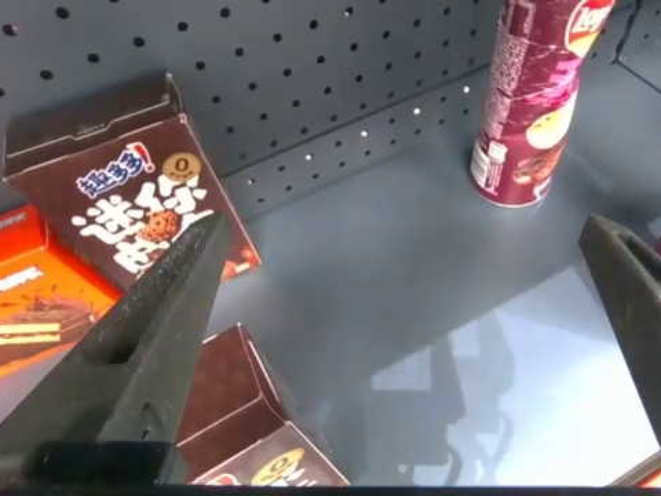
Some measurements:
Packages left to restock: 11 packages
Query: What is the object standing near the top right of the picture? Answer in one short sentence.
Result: It is a tall maroon Lay's chip canister.
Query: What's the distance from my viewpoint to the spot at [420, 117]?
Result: 0.382 m
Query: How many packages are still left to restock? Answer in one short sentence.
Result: There are 11 packages left to restock.
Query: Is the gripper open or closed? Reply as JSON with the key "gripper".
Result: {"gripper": "open"}
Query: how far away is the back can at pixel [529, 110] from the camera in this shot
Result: 0.275 m
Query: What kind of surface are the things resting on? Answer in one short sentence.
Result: They are resting on a smooth grey shelf.
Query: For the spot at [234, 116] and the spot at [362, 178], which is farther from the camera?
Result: the spot at [362, 178]
